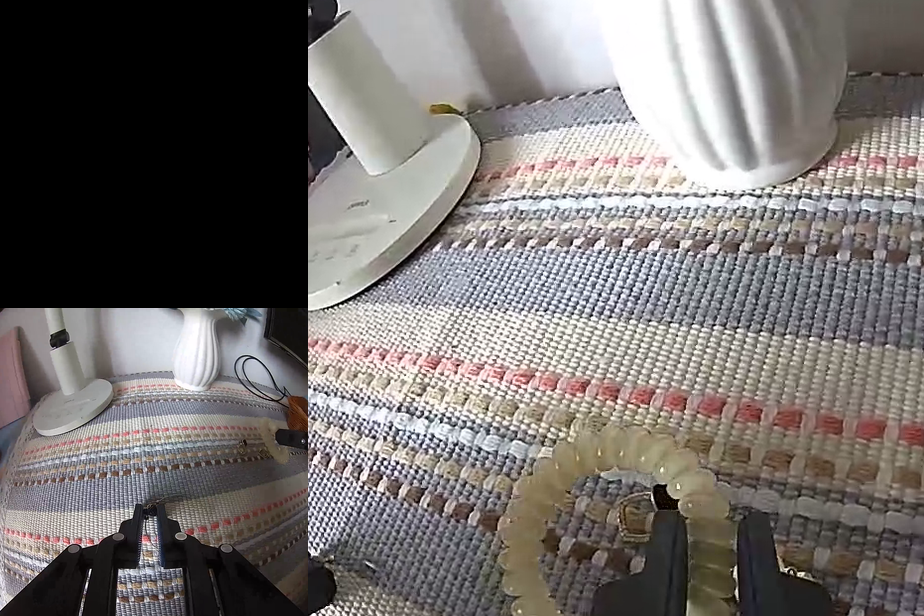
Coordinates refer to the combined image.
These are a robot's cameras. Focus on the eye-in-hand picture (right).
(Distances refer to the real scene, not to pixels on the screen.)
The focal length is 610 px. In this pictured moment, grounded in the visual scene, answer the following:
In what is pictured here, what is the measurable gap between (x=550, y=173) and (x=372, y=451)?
0.534ft

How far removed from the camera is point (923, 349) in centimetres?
17.4

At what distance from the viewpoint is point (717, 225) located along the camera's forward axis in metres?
0.243

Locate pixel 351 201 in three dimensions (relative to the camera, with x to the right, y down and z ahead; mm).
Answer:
(-167, -69, 357)

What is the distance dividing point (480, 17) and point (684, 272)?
23.7cm

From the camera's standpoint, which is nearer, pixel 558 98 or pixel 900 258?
pixel 900 258

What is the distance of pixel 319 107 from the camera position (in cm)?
44.5

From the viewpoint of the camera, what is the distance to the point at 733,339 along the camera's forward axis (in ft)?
0.670

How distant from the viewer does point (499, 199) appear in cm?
31.7

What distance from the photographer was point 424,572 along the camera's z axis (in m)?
0.193

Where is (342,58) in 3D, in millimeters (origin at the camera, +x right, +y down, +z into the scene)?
(-161, -144, 306)

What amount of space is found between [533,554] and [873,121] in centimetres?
22.9

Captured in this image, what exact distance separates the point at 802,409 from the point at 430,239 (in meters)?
0.224

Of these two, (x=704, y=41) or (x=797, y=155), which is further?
(x=797, y=155)

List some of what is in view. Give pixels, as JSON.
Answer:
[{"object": "pale beaded bracelet", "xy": [557, 538]}]

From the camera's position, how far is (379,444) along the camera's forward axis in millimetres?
239

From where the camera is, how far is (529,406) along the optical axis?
0.220 meters

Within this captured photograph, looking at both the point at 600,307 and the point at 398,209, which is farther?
the point at 398,209
